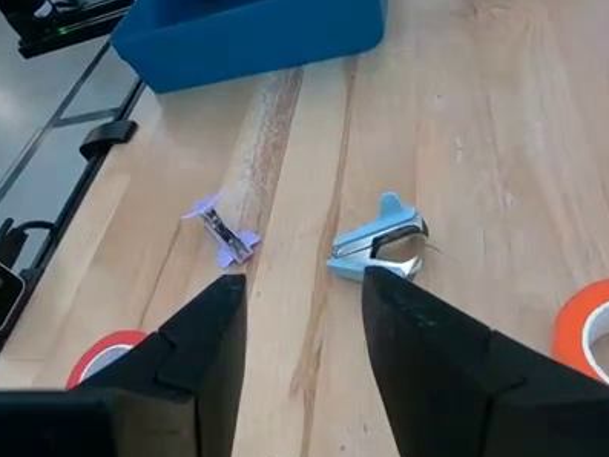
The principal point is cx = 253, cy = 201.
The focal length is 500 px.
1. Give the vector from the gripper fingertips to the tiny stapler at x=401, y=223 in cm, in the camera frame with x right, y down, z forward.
[6.5, -0.8, 14.7]
